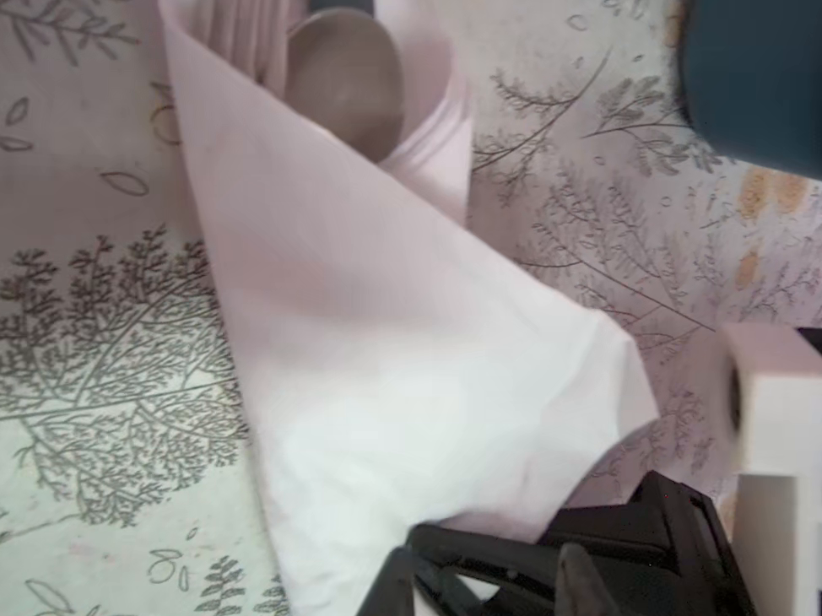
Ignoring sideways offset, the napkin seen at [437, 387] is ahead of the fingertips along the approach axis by 53 millimetres.
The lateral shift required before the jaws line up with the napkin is 12 millimetres left.
